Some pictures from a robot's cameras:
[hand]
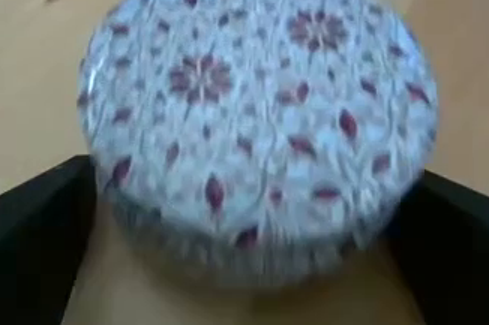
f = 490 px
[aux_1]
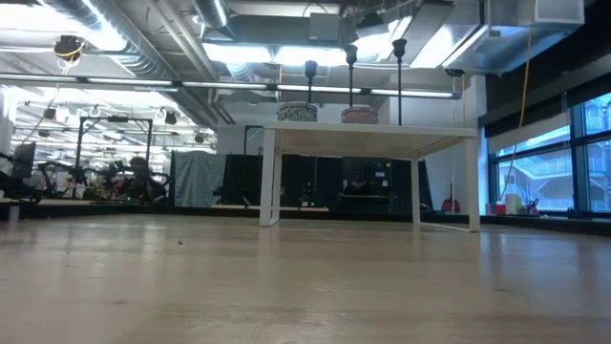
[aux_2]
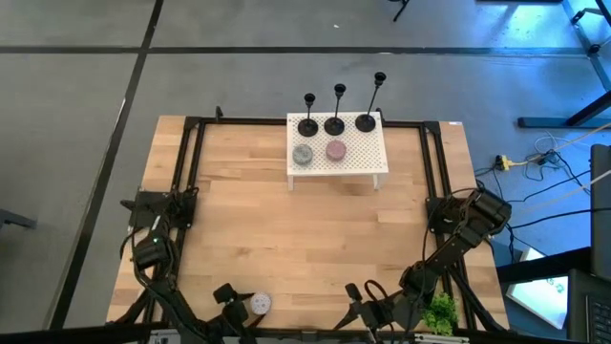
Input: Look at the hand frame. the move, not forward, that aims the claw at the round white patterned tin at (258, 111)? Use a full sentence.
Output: The in-plane displacement between the gripper axis and the round white patterned tin at (258, 111) amounts to 0.0 inches to the right and 1.0 inches up.
